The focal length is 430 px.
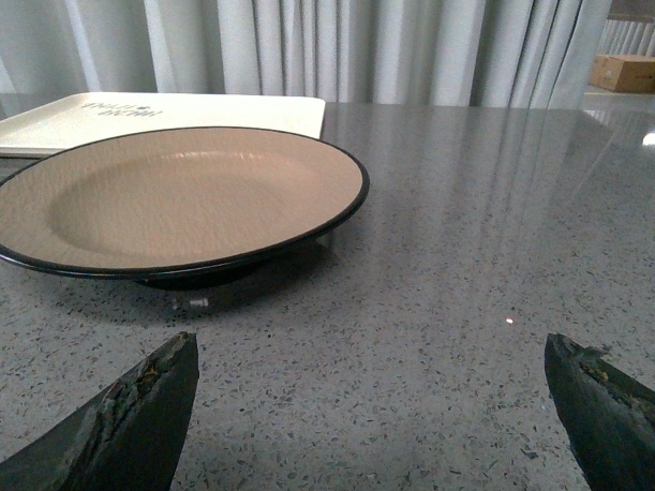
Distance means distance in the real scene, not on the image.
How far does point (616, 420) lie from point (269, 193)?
24.9cm

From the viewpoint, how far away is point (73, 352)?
0.645 ft

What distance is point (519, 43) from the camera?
0.63 meters

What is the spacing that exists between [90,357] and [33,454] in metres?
0.15

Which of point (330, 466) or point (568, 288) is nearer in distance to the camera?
point (330, 466)

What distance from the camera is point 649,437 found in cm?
7.1

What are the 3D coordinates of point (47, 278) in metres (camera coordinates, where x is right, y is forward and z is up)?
(-0.164, 0.247, -0.019)

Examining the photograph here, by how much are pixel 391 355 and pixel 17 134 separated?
53.1 centimetres

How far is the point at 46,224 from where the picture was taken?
22.2 centimetres

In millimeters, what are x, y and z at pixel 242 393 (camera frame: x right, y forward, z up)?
(-35, 177, -62)

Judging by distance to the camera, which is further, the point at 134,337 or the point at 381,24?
the point at 381,24

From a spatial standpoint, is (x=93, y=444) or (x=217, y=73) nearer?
(x=93, y=444)

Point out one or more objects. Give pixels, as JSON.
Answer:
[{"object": "cardboard box", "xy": [628, 72]}]

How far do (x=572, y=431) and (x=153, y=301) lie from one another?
7.95 inches

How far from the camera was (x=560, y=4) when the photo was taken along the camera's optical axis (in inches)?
23.61

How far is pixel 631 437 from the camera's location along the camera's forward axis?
0.243 feet

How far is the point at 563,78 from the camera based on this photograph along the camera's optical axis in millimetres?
657

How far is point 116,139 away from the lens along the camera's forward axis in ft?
1.03
